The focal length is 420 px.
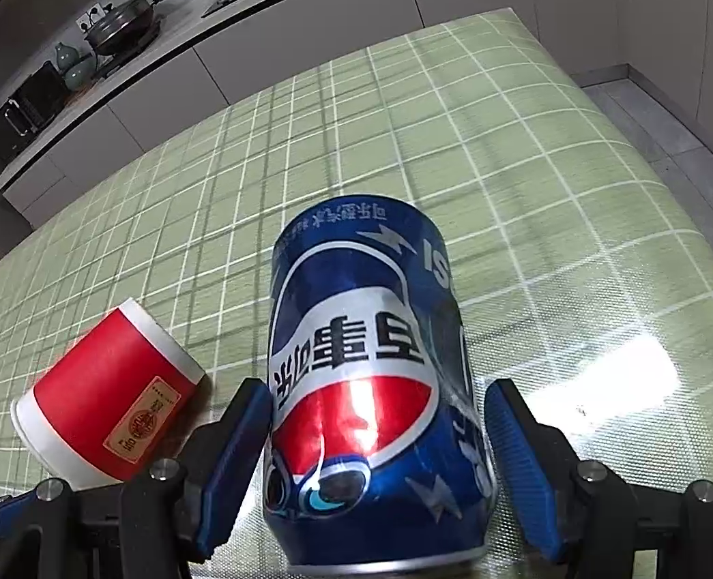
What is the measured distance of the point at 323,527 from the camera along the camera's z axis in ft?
0.263

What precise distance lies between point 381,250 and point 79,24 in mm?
2313

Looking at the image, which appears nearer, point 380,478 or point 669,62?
point 380,478

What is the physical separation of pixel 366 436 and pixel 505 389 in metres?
0.041

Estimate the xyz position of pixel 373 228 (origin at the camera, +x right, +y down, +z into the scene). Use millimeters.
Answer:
(5, -17, 118)

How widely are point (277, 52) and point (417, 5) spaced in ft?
1.684

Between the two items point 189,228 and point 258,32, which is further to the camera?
point 258,32

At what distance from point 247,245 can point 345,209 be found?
128 millimetres

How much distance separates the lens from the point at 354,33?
1254 mm

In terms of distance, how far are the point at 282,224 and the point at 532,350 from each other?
15.2 cm

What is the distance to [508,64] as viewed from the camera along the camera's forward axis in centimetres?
24.7

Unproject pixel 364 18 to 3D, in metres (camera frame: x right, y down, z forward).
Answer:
(0.018, -0.920, 1.212)

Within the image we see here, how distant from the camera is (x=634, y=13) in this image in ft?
3.595

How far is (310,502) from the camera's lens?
8.3 centimetres

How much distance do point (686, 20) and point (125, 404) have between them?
165.1cm

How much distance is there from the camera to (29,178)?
1.507 m

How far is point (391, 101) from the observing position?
0.267 meters

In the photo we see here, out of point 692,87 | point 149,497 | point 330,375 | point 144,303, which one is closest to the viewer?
point 149,497

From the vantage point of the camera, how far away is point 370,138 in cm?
24.9

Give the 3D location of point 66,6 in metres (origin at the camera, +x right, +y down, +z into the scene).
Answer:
(-1.452, -1.370, 1.324)

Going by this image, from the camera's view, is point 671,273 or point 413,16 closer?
point 671,273

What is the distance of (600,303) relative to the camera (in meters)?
0.139

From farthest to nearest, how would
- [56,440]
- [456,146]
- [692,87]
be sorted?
[692,87], [456,146], [56,440]
